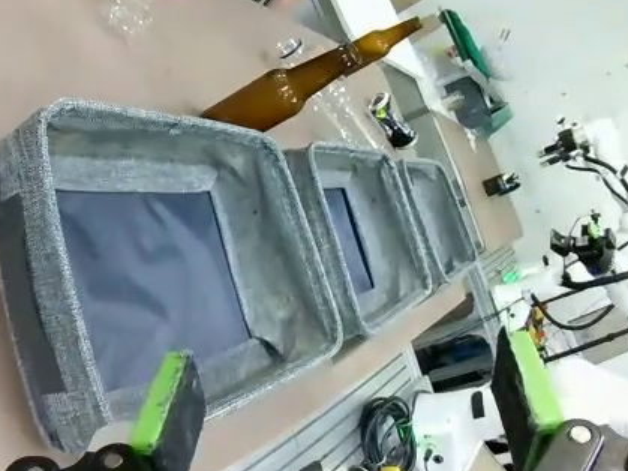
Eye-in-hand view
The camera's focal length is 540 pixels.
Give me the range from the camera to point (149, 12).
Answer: around 0.573 meters
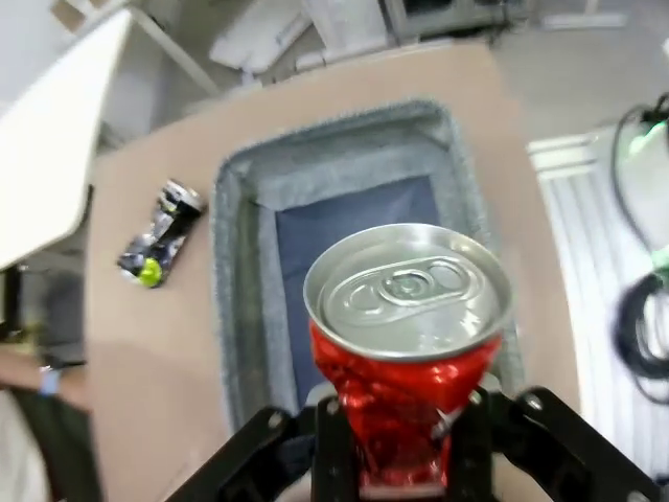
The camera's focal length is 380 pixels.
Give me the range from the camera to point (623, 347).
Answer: around 0.369 meters
